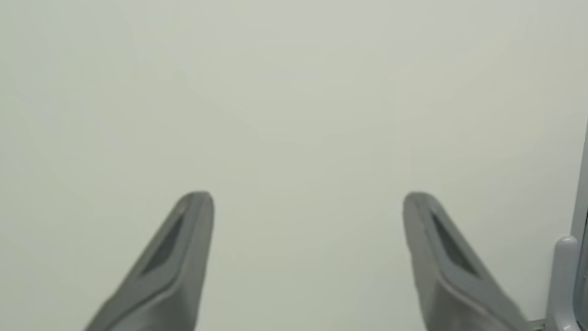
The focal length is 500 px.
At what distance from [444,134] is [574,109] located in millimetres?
212

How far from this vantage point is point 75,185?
27.88 inches

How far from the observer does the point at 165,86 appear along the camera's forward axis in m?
0.679

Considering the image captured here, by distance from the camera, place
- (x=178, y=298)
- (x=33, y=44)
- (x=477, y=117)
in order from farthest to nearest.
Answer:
(x=477, y=117) > (x=33, y=44) > (x=178, y=298)

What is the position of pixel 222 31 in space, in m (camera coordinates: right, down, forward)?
(-0.092, -0.177, 0.665)

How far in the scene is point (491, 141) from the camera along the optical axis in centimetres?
74.7

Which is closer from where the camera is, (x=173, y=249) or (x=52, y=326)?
(x=173, y=249)

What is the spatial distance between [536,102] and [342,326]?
471 mm

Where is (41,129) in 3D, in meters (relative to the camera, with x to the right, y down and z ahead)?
(-0.335, -0.048, 0.682)

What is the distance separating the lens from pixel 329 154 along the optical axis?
2.390ft

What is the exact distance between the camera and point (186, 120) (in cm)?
69.5

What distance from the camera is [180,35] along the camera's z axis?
66.2 cm

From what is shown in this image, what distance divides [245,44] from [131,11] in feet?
0.489

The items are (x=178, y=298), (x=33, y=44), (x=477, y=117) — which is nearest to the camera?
(x=178, y=298)

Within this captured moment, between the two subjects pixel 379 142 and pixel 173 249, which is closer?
pixel 173 249

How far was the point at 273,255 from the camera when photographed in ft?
2.524

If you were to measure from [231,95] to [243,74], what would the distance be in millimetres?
34

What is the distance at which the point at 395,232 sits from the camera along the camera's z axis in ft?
2.553

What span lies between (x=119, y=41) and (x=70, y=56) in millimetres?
66

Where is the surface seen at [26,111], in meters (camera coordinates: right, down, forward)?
(-0.351, -0.071, 0.673)

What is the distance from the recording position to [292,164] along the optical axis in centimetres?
72.8

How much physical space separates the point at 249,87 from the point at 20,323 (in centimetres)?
49.8

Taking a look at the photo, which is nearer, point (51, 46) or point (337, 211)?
point (51, 46)
